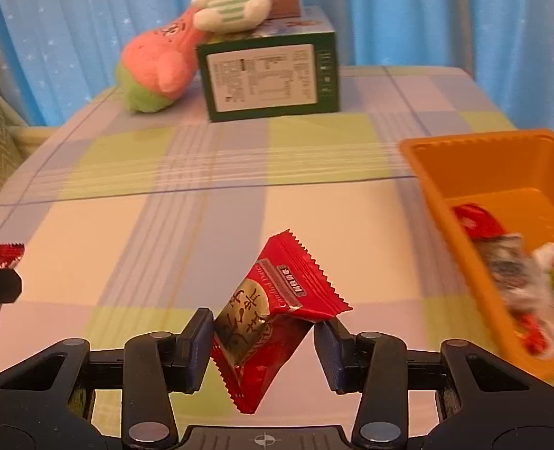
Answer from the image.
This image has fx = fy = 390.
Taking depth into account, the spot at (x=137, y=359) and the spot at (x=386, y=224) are 0.341 m apart.
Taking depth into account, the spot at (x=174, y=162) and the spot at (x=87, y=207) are 0.131 m apart.
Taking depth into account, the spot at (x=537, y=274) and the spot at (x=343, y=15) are 0.646 m apart.
